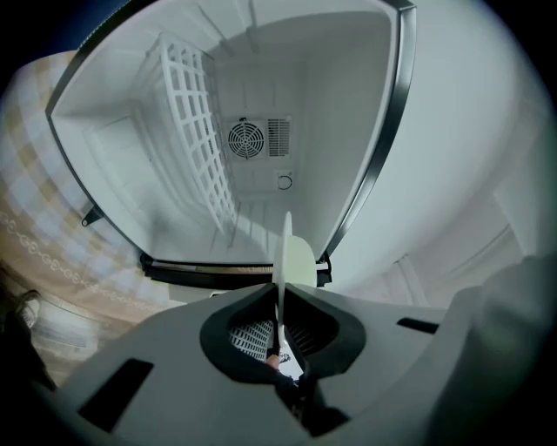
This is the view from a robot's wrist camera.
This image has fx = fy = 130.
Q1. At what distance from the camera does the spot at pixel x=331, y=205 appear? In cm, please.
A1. 19.6 centimetres.

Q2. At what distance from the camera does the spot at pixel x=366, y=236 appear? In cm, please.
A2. Close to 80.9 centimetres.

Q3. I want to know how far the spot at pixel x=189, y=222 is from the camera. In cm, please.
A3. About 33.4 centimetres.

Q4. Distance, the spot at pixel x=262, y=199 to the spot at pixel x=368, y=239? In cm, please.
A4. Around 88.0 centimetres, point to point.

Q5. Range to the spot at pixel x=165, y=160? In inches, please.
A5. Maybe 10.7 inches.

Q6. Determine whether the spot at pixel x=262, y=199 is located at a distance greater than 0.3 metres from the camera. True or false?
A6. True.

